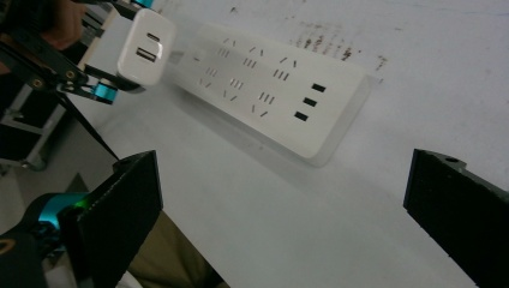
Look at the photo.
Estimate the white power strip located at (294, 93)'s real width, not how big it looks in the image. Tell me briefly. 3.3in, roughly.
What is the distance between the camera and the white charger located at (150, 37)? Answer in a sentence. That's 6.6in.
I want to know how far the white power strip located at (294, 93) is from the white charger located at (150, 37). Tell me briefly. roughly 4.8in
